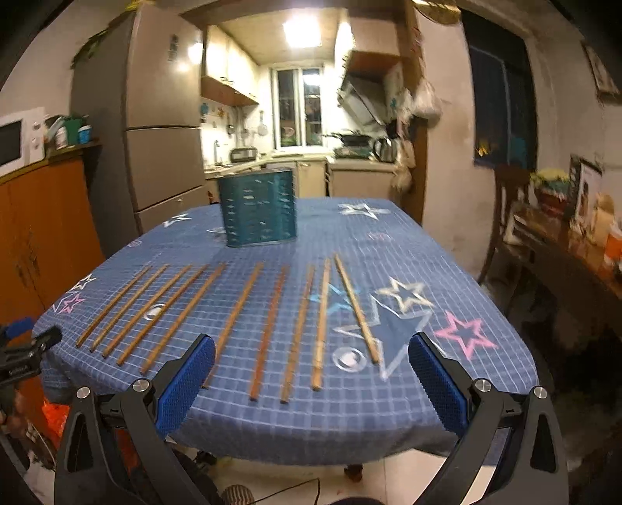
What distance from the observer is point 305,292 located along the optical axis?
30.9 cm

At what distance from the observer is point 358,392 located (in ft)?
0.56

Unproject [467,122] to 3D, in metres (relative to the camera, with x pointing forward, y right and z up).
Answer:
(1.073, 1.006, 0.907)

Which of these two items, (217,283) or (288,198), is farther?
(288,198)

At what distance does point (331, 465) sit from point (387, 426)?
7.6 centimetres

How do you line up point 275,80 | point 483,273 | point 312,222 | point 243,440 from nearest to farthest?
point 243,440 < point 312,222 < point 483,273 < point 275,80

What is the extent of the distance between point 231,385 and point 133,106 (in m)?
1.06

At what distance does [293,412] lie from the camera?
15.9 cm

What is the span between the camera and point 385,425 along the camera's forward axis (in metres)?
0.14

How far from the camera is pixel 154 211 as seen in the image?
0.86 m

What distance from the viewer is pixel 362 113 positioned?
215.3cm

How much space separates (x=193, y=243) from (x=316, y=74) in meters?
3.61

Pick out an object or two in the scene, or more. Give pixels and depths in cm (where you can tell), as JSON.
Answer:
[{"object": "teal perforated utensil holder", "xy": [259, 208], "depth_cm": 43.2}, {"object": "cluttered dark side table", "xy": [575, 249]}, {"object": "blue checked tablecloth", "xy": [408, 249], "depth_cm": 41.6}, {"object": "microwave", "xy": [18, 138]}]

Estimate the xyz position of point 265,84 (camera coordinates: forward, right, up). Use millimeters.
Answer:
(2741, -653, 2651)

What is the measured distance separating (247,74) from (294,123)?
112.9 cm

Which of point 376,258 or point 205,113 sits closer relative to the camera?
point 376,258

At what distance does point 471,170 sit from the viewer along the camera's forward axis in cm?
121.9

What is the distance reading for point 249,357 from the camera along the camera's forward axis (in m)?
0.21
